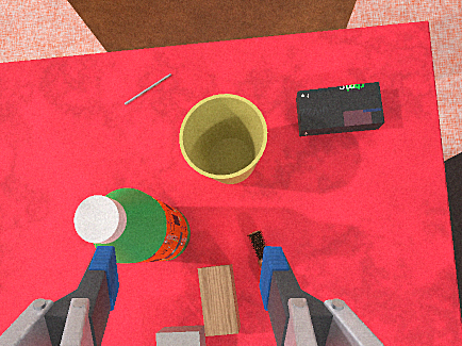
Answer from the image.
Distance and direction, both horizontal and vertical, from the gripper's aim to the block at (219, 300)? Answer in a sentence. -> Move 2.6 centimeters to the right and 12.5 centimeters down to align with the block at (219, 300).
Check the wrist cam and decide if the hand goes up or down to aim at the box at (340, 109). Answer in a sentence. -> Go up to aim at the box at (340, 109).
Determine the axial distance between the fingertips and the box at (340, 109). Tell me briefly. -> 20.2 centimeters forward.
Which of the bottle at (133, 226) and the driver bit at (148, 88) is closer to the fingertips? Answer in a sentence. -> The answer is the bottle.
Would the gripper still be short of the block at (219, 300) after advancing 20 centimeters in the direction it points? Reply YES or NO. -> NO
